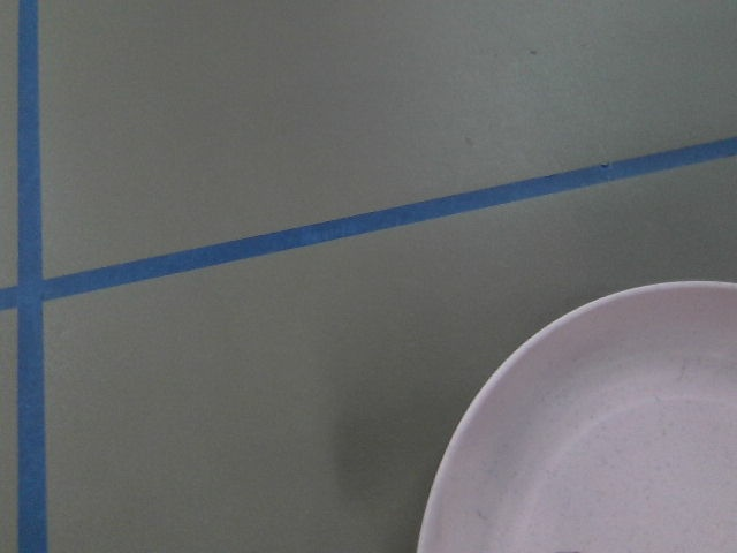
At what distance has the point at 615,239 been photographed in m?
0.248

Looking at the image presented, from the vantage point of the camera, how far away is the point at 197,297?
230mm

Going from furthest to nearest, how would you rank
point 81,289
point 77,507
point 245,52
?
point 245,52, point 81,289, point 77,507

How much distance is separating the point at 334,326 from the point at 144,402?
81 mm

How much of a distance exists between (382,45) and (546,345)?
0.608ft

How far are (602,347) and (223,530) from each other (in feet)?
0.514

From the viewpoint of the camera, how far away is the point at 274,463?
0.676 ft

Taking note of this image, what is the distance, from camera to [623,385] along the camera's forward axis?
207 mm

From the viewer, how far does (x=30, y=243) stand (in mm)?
237

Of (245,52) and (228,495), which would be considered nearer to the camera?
(228,495)

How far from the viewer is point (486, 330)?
0.752ft

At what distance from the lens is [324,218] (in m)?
0.247

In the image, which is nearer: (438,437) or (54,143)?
(438,437)

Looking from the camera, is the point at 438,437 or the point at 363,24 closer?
the point at 438,437

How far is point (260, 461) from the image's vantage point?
206 mm

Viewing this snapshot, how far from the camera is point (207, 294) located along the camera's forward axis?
231mm

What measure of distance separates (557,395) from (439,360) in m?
0.049

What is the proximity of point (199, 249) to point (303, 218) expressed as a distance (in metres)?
0.048

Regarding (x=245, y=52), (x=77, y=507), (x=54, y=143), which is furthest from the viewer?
(x=245, y=52)

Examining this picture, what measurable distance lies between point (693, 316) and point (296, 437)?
0.521 ft

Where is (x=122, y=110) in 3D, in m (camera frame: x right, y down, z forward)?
(-0.122, -0.084, 0.266)

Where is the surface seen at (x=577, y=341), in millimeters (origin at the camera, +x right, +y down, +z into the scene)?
(77, 23, 198)

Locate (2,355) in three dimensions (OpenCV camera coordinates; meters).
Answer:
(-0.149, 0.031, 0.217)
